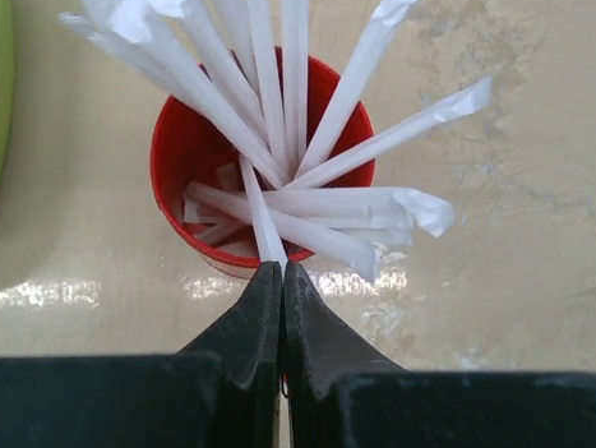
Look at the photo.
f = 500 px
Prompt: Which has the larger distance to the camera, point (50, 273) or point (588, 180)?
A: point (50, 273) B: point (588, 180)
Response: B

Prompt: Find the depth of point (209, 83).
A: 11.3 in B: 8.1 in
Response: B

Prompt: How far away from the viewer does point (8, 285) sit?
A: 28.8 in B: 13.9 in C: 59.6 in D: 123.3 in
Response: B

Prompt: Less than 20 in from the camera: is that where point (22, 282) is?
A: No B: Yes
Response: B

